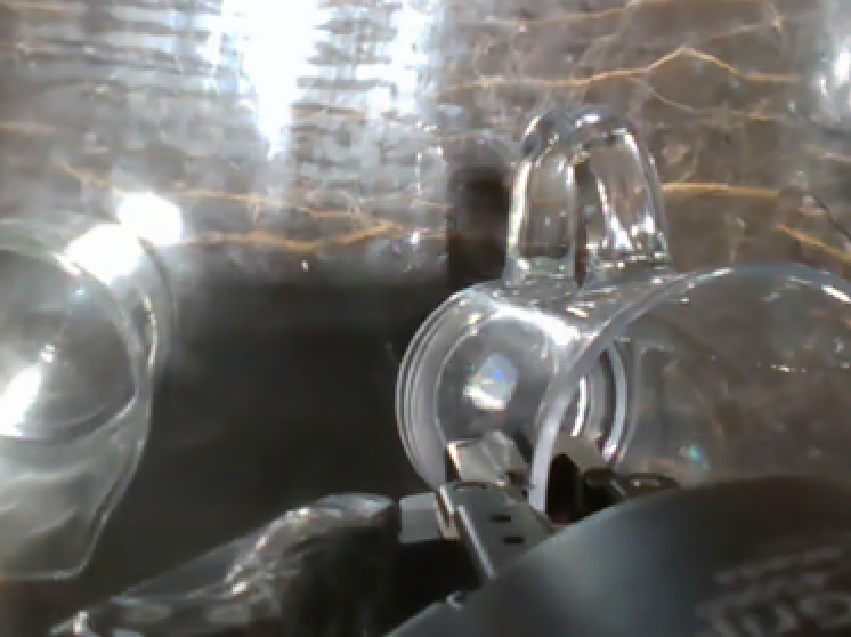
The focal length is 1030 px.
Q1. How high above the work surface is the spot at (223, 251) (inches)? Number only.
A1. 0.0

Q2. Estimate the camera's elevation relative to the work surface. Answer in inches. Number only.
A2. 14.3

